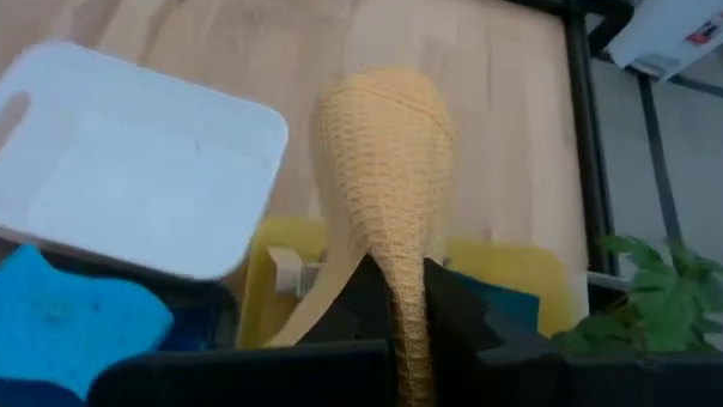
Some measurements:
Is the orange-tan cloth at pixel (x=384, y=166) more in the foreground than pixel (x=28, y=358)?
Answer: Yes
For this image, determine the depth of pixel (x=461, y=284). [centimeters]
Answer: Roughly 8.5 centimeters.
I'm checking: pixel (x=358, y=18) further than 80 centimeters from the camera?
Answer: No
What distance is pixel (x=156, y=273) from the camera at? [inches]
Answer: Roughly 10.5 inches.
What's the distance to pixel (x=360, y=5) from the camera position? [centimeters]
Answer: It's roughly 49.1 centimeters from the lens.
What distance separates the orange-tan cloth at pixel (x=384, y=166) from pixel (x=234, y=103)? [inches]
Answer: It's about 9.7 inches.
